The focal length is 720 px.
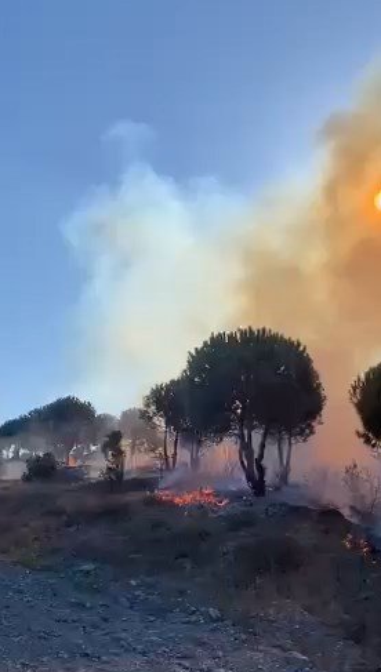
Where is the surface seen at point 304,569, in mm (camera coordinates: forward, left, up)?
(14792, -2421, -4973)

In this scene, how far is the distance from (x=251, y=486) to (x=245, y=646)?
22123 mm

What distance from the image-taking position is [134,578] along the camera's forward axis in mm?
14071

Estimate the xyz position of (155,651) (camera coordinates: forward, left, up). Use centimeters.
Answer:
(926, 48, -424)

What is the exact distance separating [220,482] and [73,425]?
30053mm

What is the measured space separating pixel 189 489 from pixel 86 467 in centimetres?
1958

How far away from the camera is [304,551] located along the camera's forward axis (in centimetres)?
1642

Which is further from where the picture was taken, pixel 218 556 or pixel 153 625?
pixel 218 556

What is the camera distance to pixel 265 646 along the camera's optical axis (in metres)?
9.64

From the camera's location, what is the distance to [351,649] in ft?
31.6

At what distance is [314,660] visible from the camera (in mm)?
9120

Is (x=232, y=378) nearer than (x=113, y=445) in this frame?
Yes

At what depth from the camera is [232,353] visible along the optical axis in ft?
112

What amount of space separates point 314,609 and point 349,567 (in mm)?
3919

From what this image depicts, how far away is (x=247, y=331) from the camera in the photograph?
117 feet

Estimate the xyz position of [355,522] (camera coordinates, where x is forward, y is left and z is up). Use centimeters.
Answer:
(2467, -583, -659)

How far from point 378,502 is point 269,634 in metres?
18.5

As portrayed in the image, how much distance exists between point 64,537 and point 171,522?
3270 mm

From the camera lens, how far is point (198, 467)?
155 ft

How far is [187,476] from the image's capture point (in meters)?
44.9

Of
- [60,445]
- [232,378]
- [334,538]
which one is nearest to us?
[334,538]

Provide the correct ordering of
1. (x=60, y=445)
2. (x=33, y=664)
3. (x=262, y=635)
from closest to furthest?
(x=33, y=664) < (x=262, y=635) < (x=60, y=445)

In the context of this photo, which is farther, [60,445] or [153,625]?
[60,445]
